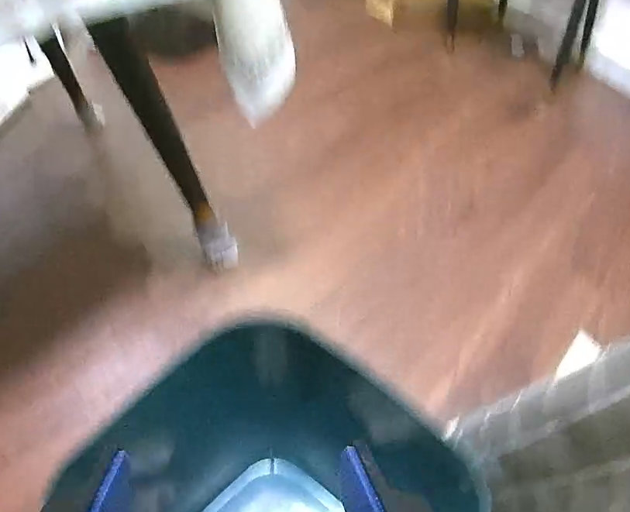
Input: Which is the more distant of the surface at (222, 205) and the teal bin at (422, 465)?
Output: The surface at (222, 205)
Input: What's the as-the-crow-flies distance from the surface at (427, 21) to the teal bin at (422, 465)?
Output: 144.9 cm
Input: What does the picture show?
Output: It shows a dark teal bin between your gripper's blue-tipped fingers, above a reddish-brown wood-look floor with dark furniture legs nearby.
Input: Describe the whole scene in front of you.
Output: You are looking down at a reddish-brown wood-look floor, with a dark teal bin at the bottom of the view between two blue gripper tips. Dark furniture legs stand at the upper left, where some white material hangs down, and more dark legs are at the upper right. A greyish object is at the lower right, and the image is somewhat blurry.
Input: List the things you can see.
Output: Teal bin, blue gripper tips, wood-look floor, dark furniture legs, hanging white material, grey object
